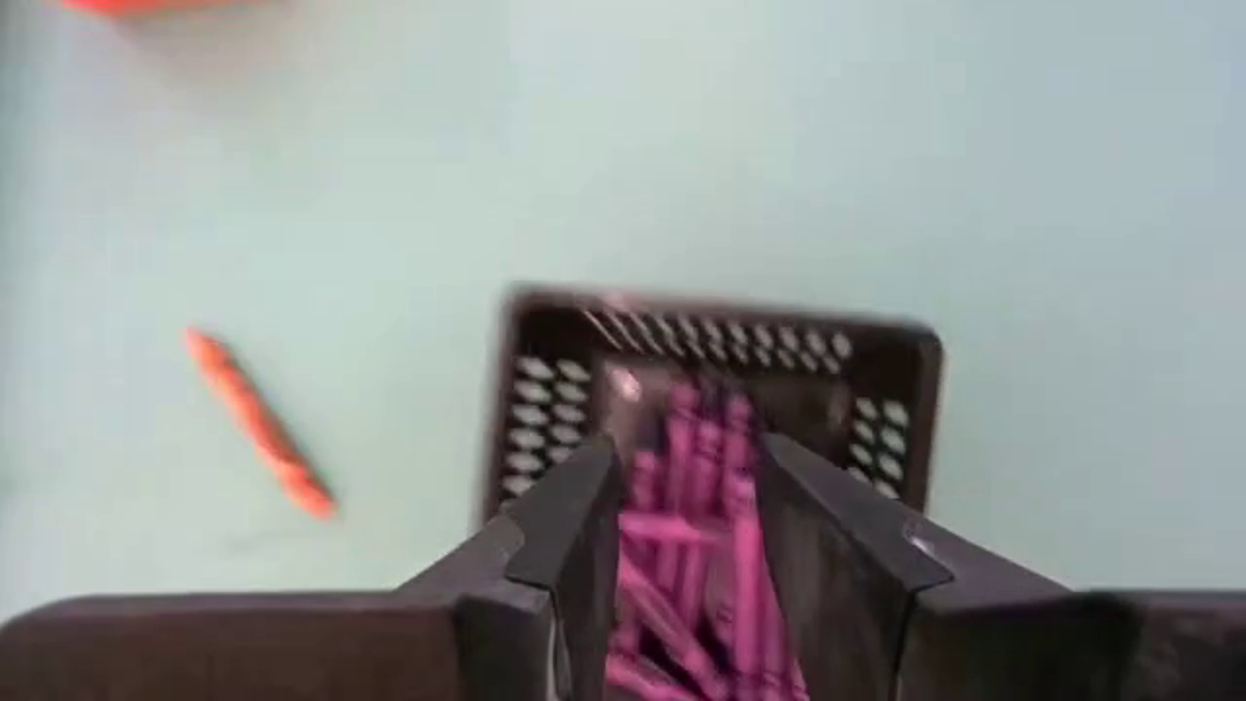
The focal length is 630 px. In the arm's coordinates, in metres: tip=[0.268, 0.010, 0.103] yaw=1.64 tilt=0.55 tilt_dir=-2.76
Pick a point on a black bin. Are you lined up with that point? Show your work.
Black bin: at (711, 398)
Spot straight below the gripper: (718, 467)
Error right in the image ~ -0.001 m
Error up in the image ~ 0.022 m
Image right, in the arm's axes = (cos(yaw), sin(yaw)) = (cos(1.64), sin(1.64)) = (-0.069, 0.998)
Image up, in the arm's axes = (-sin(yaw), cos(yaw)) = (-0.998, -0.069)
Move = error right * image right + error up * image up = -0.001 * (-0.069, 0.998) + 0.022 * (-0.998, -0.069) = (-0.022, -0.003) m
Target = tip + move = (0.268, 0.010) + (-0.022, -0.003) = (0.246, 0.007) m
Length of the move = sqrt((-0.022)**2 + (-0.003)**2) = 0.022 m
Lined up (within 0.02 m)? 0.022 >= 0.02, so no
